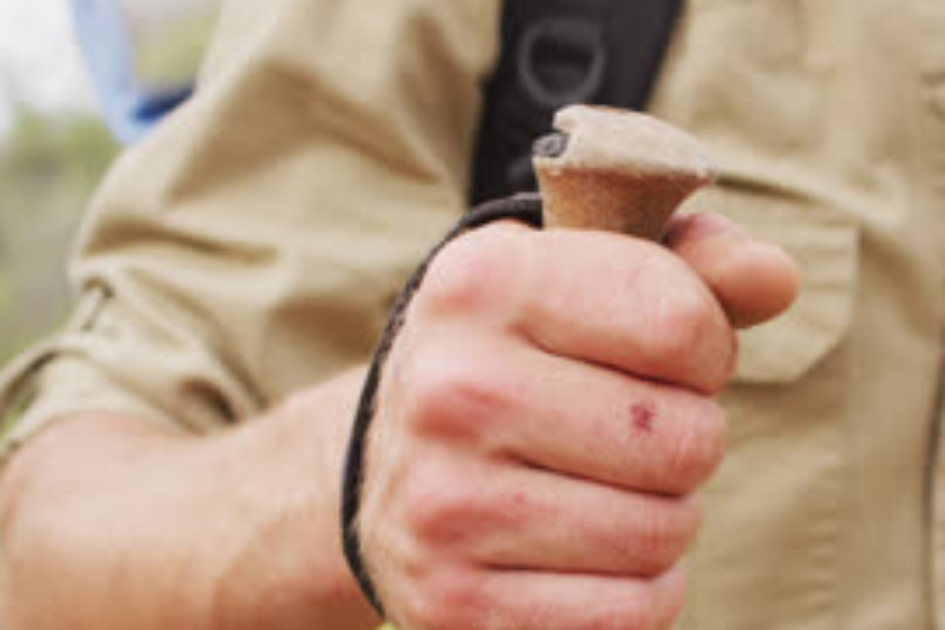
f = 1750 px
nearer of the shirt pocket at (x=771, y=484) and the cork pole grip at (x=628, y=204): cork pole grip
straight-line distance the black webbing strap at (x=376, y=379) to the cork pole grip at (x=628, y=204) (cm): 6.9
